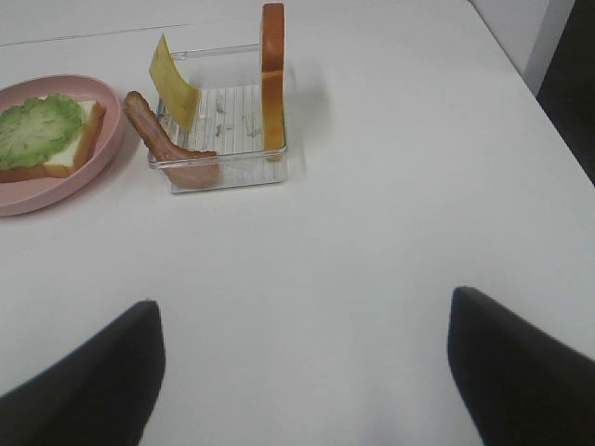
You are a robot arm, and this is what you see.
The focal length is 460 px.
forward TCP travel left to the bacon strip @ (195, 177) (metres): 0.341
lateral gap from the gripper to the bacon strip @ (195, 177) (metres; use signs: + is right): -0.097
